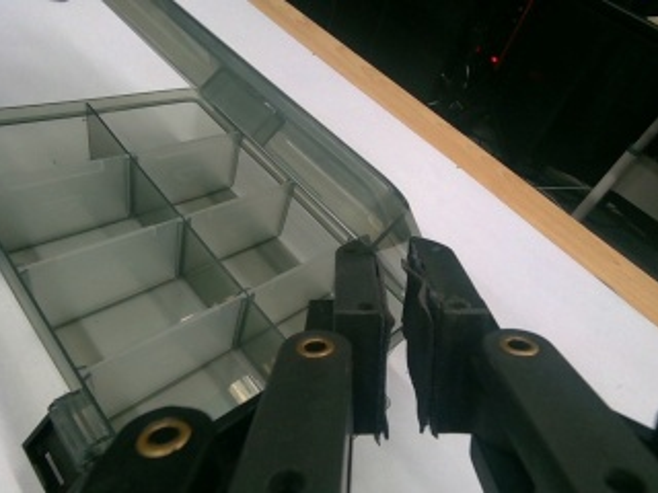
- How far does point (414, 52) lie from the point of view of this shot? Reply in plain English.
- Roughly 146.2 cm from the viewpoint.
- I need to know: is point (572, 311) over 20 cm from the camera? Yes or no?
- Yes
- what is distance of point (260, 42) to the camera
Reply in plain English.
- About 45.0 cm from the camera.
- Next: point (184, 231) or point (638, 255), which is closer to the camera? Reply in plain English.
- Closer: point (184, 231)
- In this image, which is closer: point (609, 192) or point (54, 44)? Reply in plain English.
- It looks like point (54, 44) is nearer.
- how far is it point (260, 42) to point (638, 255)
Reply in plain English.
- I'd say 178.7 cm.
